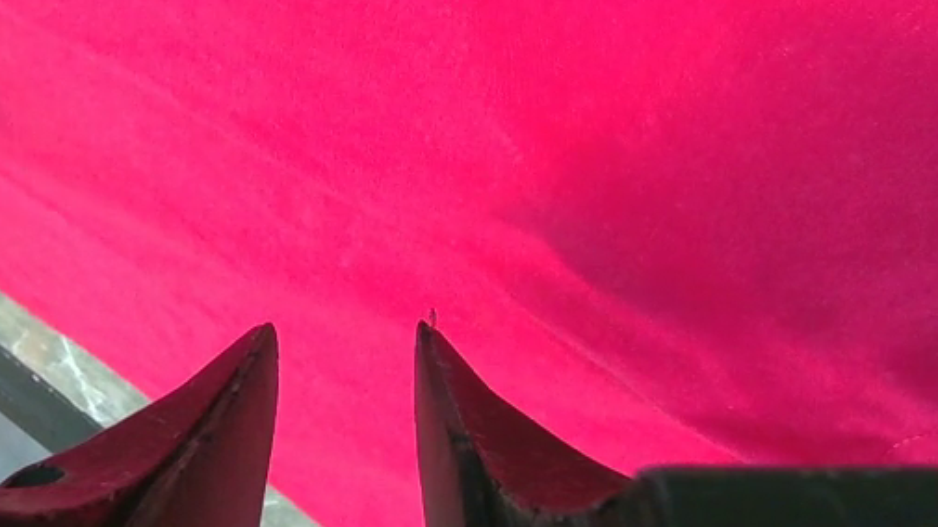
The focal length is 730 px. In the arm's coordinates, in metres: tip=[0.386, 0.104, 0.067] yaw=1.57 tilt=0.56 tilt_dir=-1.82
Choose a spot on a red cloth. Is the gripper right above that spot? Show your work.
Red cloth: at (587, 88)
Spot straight below the gripper: (454, 210)
Gap right in the image ≈ 0.026 m
Gap up in the image ≈ 0.043 m
Image right, in the arm's axes = (cos(yaw), sin(yaw)) = (cos(1.57), sin(1.57)) = (0.001, 1.000)
Image up, in the arm's axes = (-sin(yaw), cos(yaw)) = (-1.000, 0.001)
Move = gap right · image right + gap up · image up = 0.026 · (0.001, 1.000) + 0.043 · (-1.000, 0.001) = (-0.043, 0.026) m
Target = tip + move = (0.386, 0.104) + (-0.043, 0.026) = (0.343, 0.130) m
Distance to move = √((-0.043)² + 0.026²) = 0.050 m
Lined up (within 0.02 m)? 0.050 ≥ 0.02, so no
